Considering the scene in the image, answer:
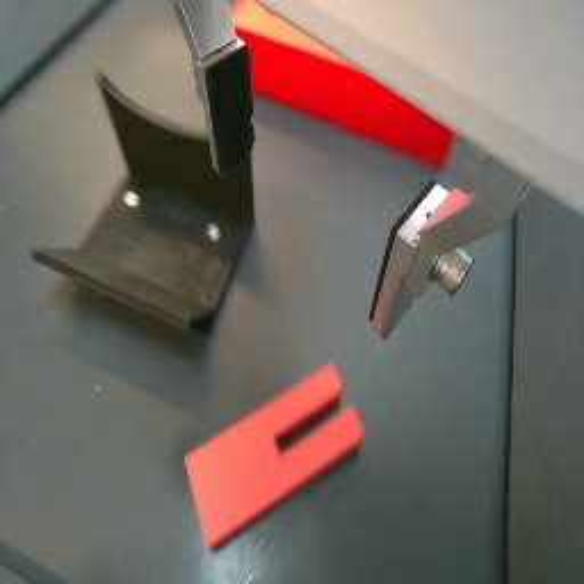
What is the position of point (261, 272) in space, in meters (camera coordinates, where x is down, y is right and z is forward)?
(-0.011, -0.019, 0.280)

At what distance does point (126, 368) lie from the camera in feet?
0.80

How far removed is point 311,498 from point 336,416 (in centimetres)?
4.2

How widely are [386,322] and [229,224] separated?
0.19 meters

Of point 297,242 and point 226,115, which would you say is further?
point 297,242

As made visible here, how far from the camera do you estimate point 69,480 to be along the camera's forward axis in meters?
0.21

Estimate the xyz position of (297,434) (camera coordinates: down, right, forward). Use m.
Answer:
(0.068, 0.008, 0.227)

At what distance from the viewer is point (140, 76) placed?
1.264 ft

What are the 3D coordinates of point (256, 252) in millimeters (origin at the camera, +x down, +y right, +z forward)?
(-24, -23, 288)

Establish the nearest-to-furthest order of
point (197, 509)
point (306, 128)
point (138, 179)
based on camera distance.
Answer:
point (197, 509) → point (138, 179) → point (306, 128)

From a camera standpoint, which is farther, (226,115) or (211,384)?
(211,384)

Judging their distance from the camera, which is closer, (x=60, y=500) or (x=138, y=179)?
(x=60, y=500)

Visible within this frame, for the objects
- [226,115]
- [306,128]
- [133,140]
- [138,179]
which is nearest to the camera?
[226,115]

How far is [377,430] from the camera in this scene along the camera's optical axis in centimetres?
23.1

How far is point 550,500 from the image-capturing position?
0.630 feet

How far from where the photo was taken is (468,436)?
0.23m

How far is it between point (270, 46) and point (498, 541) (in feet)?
1.12

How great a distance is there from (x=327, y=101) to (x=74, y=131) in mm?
248

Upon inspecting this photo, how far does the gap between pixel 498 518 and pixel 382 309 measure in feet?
0.51

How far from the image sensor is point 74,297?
26.7 cm

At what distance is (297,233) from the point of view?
0.30m

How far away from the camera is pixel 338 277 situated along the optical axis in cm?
28.0

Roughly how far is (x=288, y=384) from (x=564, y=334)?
180 millimetres
